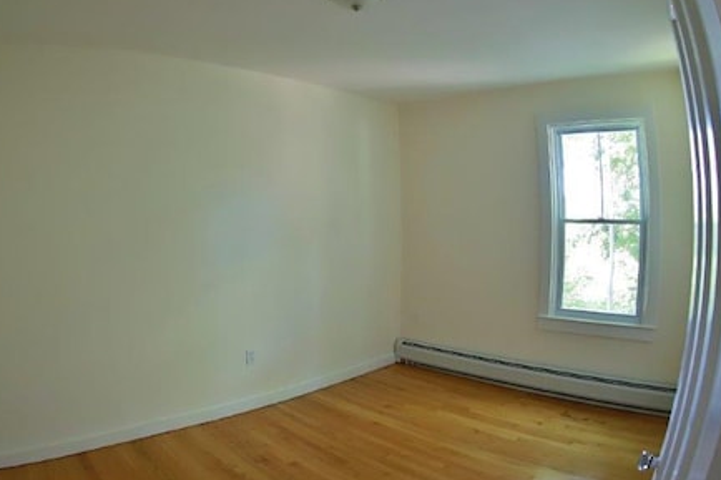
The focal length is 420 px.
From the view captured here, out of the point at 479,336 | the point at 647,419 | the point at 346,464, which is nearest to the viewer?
the point at 346,464

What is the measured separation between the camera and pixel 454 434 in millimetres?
2969

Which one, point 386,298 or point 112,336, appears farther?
point 386,298

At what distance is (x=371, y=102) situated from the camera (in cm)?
419

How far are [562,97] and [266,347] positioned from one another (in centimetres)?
319

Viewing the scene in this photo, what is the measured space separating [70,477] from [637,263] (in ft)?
14.0

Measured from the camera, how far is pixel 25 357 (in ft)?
7.27

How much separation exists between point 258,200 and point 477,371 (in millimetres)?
2552

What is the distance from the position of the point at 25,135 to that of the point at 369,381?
10.8ft

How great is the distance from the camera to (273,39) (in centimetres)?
249

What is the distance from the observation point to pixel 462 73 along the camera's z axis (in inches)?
135

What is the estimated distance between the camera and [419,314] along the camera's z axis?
4461 mm

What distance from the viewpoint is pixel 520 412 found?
3425 mm

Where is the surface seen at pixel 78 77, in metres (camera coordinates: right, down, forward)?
(-1.75, -1.01, 2.38)

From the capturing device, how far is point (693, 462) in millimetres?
623

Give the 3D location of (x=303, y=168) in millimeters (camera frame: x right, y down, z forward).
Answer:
(-518, -608, 3574)

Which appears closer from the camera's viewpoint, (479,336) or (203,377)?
(203,377)

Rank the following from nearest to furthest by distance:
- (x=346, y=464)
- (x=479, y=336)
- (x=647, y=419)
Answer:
(x=346, y=464) → (x=647, y=419) → (x=479, y=336)

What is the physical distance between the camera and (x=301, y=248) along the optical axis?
356cm

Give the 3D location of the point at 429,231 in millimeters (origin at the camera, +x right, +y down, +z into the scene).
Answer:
(651, -76, 4415)

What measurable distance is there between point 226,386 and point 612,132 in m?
3.68

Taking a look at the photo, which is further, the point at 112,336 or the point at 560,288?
the point at 560,288

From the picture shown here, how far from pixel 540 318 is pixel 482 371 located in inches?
27.4
